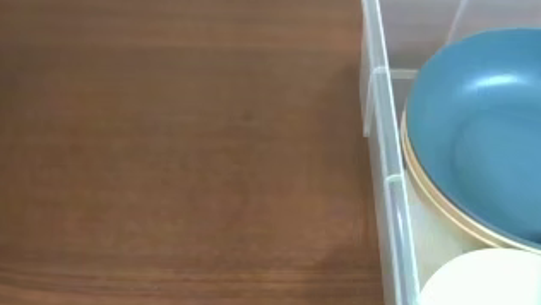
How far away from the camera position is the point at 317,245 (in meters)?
0.42

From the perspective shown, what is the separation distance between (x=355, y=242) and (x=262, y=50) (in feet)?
0.74

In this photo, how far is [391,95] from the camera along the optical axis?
32.8cm

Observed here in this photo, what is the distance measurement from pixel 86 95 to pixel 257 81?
15.8 centimetres

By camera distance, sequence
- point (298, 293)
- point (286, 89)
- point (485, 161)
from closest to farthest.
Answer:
point (298, 293), point (485, 161), point (286, 89)

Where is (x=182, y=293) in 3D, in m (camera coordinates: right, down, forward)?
(-0.063, 0.101, 0.392)

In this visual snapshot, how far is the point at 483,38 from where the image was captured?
44.4cm

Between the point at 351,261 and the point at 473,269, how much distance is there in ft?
0.32

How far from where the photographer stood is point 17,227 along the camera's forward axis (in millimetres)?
427

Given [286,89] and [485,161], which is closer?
[485,161]

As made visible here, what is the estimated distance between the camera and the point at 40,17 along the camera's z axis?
0.59m

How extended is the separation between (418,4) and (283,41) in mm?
143

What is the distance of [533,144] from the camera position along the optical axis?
440 millimetres

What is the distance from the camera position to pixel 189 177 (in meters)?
0.46

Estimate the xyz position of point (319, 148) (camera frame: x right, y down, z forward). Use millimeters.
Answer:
(41, -3, 477)

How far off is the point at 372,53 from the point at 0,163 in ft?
1.05

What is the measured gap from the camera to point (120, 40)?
56.4 centimetres

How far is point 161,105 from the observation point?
50.8cm

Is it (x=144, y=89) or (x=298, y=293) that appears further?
(x=144, y=89)

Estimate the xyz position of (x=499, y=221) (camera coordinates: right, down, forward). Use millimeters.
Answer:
(166, 50, 399)

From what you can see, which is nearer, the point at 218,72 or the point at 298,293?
the point at 298,293

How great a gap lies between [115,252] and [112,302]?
0.04 m

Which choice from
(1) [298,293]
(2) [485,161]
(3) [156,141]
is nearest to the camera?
(1) [298,293]
